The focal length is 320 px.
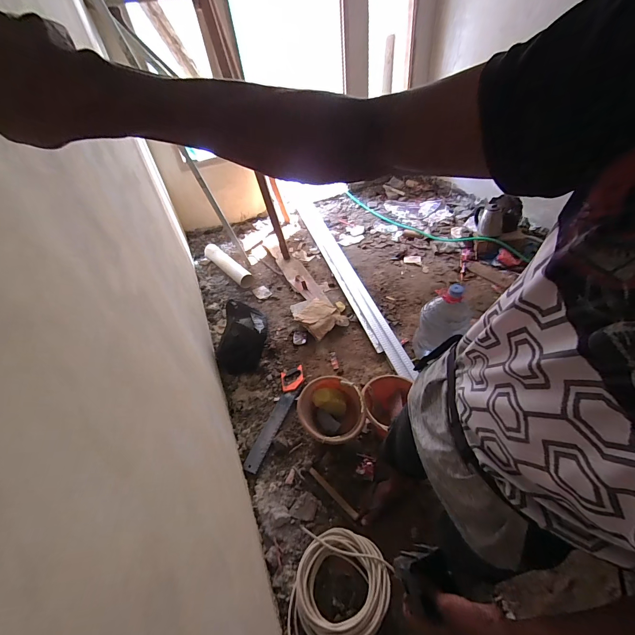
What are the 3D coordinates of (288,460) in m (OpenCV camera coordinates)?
(-0.130, 0.641, 1.422)

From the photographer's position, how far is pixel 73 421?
361 millimetres

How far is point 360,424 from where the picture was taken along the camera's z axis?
4.237 ft

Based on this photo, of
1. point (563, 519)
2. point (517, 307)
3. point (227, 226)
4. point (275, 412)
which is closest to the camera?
point (517, 307)

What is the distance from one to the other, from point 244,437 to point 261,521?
1.158 feet

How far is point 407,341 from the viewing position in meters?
1.795

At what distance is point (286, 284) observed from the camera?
2.299 metres

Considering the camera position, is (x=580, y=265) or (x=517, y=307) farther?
(x=517, y=307)

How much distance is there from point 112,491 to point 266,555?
3.273 feet

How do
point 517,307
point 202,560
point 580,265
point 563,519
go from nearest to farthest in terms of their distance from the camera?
1. point 580,265
2. point 517,307
3. point 563,519
4. point 202,560

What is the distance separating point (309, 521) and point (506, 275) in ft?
6.086

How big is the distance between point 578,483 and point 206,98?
17.60 inches

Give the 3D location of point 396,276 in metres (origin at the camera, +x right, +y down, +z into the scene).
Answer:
(0.556, -0.289, 2.216)

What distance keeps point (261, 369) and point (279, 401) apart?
25.5 centimetres

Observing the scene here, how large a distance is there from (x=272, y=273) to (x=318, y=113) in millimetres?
2121

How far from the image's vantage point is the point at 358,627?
3.121ft

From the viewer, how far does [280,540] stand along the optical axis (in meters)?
1.166

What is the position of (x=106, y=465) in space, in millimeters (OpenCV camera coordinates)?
(-259, 181, 388)

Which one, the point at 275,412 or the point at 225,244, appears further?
the point at 225,244

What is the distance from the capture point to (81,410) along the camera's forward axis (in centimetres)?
38.1

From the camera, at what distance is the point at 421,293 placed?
2088 mm

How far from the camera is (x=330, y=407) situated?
140.2cm

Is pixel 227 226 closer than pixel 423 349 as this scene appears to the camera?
No
